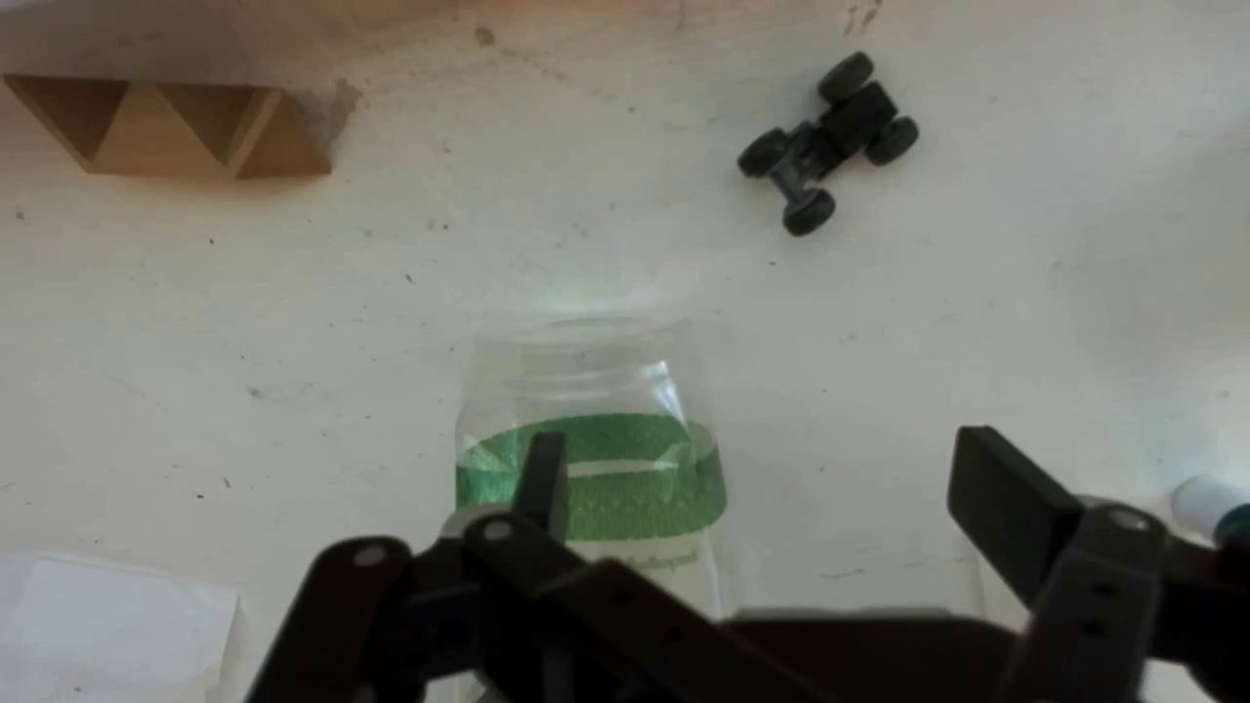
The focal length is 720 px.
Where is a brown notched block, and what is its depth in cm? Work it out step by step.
Location: (137, 128)
Edge pixels: (164, 175), (169, 83)
Size in pixels = sqrt((169 - 164)^2 + (175 - 83)^2) = 92 px
Real size: about 2.1 cm
Distance from the camera = focal length * real size / size in pixels = 720 * 2.1 / 92 = 16.4 cm
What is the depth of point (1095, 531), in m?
0.111
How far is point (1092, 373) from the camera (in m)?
0.201
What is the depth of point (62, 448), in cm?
22.1
